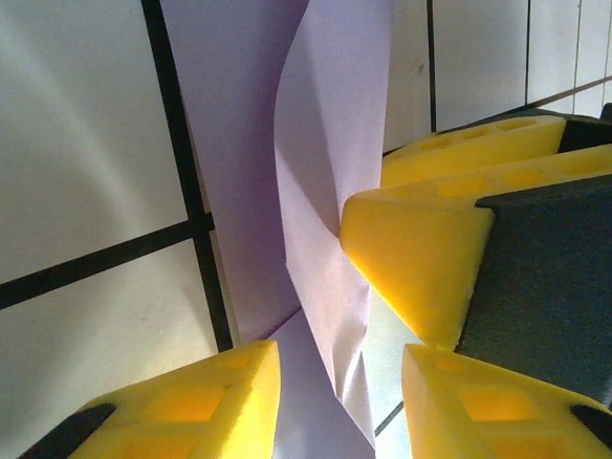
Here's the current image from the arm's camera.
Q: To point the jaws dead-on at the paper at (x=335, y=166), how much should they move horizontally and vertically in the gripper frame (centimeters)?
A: 0.1 to the left / 3.6 up
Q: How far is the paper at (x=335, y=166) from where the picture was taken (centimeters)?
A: 10.4
